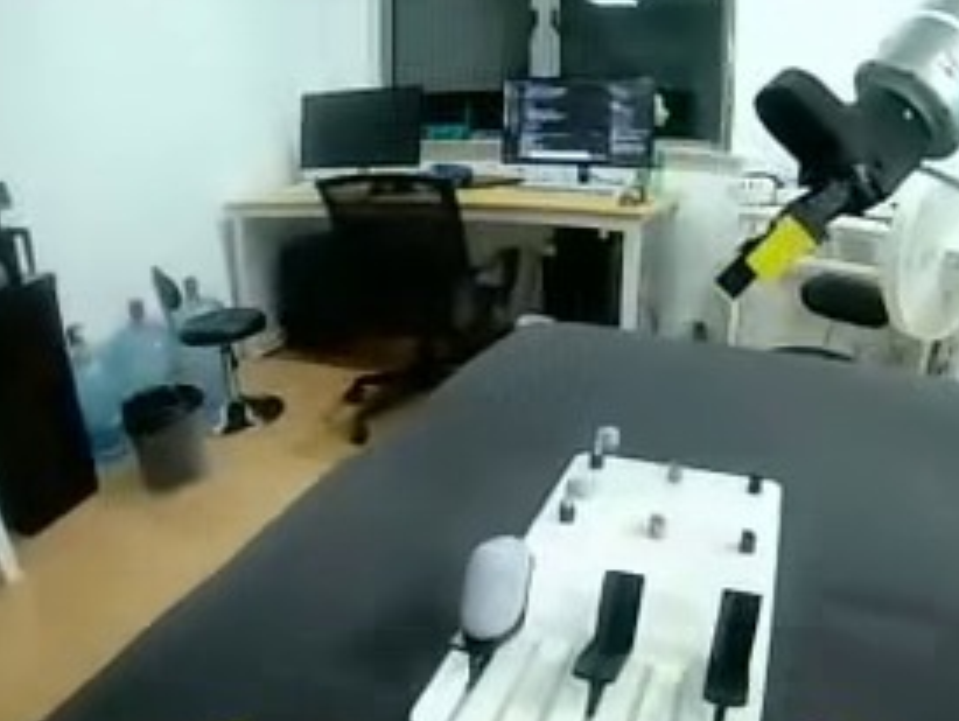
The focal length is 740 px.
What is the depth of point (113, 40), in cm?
193.6
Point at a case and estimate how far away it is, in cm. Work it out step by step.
Location: (488, 589)
Edge pixels: (486, 646), (504, 536)
Apparent size = sqrt((504 - 486)**2 + (646 - 536)**2) = 111 px
Real size ~ 5.4 cm
Depth = focal length * real size / apparent size = 740 * 5.4 / 111 = 36.0 cm
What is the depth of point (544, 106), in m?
2.480
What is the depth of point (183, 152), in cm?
240.1
